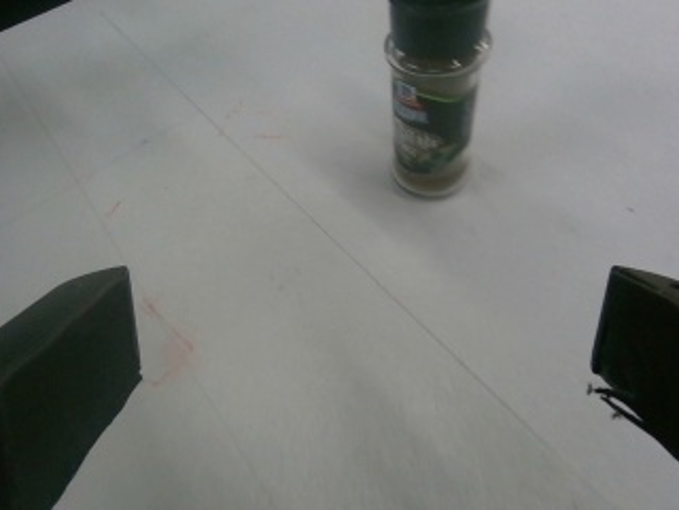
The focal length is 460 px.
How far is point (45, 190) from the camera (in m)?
0.29
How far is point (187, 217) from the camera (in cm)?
26.0
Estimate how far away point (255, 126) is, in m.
0.30
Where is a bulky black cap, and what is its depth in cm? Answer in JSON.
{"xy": [436, 26], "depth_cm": 16.6}
